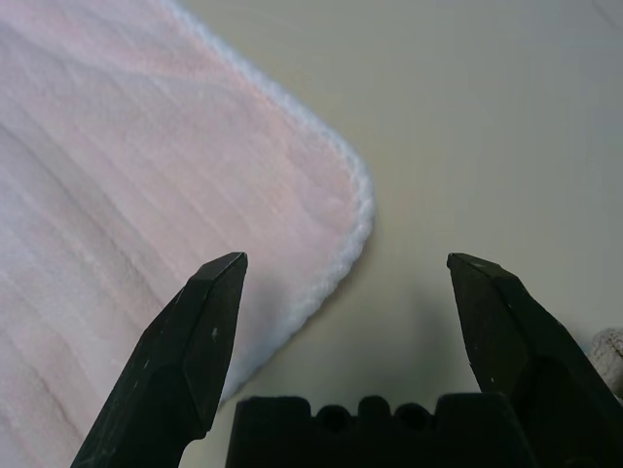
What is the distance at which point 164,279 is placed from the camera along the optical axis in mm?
156

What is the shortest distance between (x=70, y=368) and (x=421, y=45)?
0.814 ft

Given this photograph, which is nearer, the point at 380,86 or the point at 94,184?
the point at 94,184

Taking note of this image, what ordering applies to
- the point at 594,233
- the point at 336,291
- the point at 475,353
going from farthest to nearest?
the point at 594,233 > the point at 336,291 > the point at 475,353

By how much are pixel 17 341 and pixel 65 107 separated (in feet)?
0.318

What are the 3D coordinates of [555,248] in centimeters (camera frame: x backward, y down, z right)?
(-21.5, 0.7, 14.0)

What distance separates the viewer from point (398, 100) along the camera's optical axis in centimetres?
21.6

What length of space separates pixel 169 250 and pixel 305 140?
8.5 centimetres

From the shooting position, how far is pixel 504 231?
8.23 inches

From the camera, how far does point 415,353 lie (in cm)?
17.7

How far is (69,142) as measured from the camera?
0.523 ft

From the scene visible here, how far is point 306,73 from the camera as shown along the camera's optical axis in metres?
0.205

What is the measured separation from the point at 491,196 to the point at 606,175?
0.312 ft

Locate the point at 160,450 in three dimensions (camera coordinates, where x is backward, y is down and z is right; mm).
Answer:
(-72, 41, -28)

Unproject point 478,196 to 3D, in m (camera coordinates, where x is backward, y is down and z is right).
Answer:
(-0.211, -0.022, 0.095)

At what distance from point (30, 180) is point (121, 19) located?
0.088 m

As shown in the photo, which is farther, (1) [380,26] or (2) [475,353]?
(1) [380,26]

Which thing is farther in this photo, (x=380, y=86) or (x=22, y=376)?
(x=380, y=86)

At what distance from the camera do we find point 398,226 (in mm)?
193

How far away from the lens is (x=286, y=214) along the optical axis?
17.7 cm

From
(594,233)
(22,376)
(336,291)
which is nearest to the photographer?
(22,376)

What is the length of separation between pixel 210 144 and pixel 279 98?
0.149ft

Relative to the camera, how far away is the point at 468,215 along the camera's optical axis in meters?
0.206
